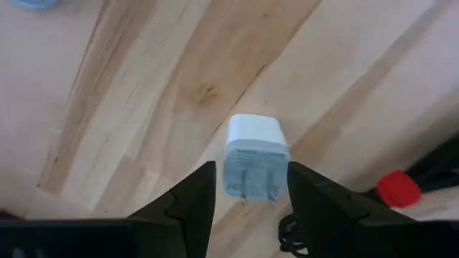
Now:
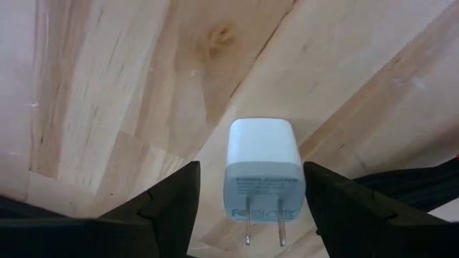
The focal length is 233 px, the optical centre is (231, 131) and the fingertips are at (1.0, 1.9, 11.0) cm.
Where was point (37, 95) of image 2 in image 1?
[63, 124]
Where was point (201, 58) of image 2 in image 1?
[193, 105]
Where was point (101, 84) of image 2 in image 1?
[115, 119]
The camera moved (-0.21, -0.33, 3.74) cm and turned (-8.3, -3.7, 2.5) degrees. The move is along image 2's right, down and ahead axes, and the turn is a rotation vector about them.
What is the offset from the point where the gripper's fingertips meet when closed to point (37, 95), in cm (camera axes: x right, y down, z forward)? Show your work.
In image 1: (63, 124)
Lens distortion: small
Without the rotation = (63, 124) rotated by (8.3, 3.7, -2.5) degrees = (82, 98)
Disparity in x = 82 − 37 = 45 px
Pixels from centre = 82 − 231 = -149 px
Depth = (focal length × move right − pixels from centre × move ahead) / disparity = (233 × (-0.21) − (-149) × 3.74) / 45 = (-48.93 − (-557.26)) / 45 = 508.33 / 45 = 11.3 cm
Right of the camera = (x − centre x) × depth / focal length = (37 − 231) × 11.3 / 233 = -9.4 cm
Down from the camera = (y − centre y) × depth / focal length = (95 − 131) × 11.3 / 233 = -1.7 cm
From the fingertips = (right, down, depth) − fingertips = (-9.4, -1.7, 11.3) − (1.0, 1.9, 11.0) = (-10.4, -3.6, 0.3) cm
If I closed now, would that point be between the fingertips? no
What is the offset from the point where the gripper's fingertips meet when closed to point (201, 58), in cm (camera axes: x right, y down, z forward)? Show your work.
In image 1: (193, 105)
Lens distortion: small
Without the rotation = (193, 105) rotated by (8.3, 3.7, -2.5) degrees = (206, 72)
Disparity in y = 72 − 58 = 14 px
Pixels from centre = 72 − 131 = -59 px
Depth = (focal length × move down − pixels from centre × move ahead) / disparity = (233 × (-0.33) − (-59) × 3.74) / 14 = (-76.89 − (-220.66)) / 14 = 143.77 / 14 = 10.3 cm
Right of the camera = (x − centre x) × depth / focal length = (201 − 231) × 10.3 / 233 = -1.3 cm
Down from the camera = (y − centre y) × depth / focal length = (58 − 131) × 10.3 / 233 = -3.2 cm
From the fingertips = (right, down, depth) − fingertips = (-1.3, -3.2, 10.3) − (1.0, 1.9, 11.0) = (-2.3, -5.1, -0.7) cm
If I closed now, would that point be between the fingertips? no
